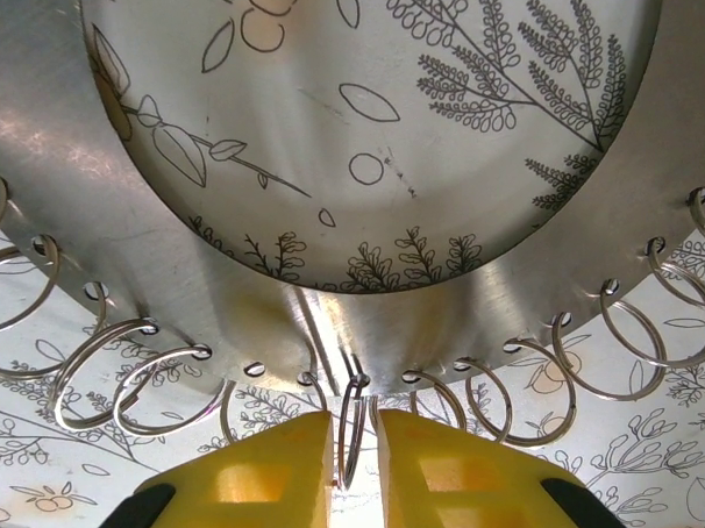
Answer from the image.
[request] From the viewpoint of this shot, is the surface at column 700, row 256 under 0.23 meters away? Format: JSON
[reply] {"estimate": true}
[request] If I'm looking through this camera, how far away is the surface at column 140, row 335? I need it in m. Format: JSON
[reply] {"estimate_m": 0.09}
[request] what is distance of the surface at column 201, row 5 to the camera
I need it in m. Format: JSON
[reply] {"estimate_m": 0.07}
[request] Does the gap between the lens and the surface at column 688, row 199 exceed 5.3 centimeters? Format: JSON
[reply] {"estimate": true}
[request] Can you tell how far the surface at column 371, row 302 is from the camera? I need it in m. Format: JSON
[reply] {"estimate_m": 0.09}
